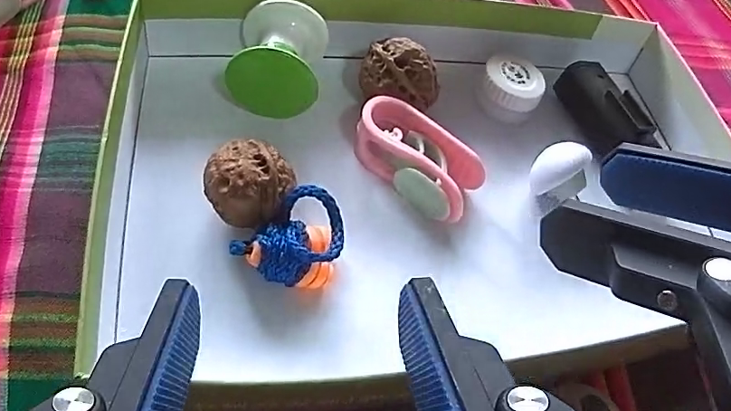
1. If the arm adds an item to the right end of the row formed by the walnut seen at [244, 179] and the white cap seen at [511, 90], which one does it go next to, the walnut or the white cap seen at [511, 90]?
The white cap.
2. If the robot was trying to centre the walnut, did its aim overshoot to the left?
No.
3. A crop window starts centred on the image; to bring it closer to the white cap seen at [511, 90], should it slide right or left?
Right.
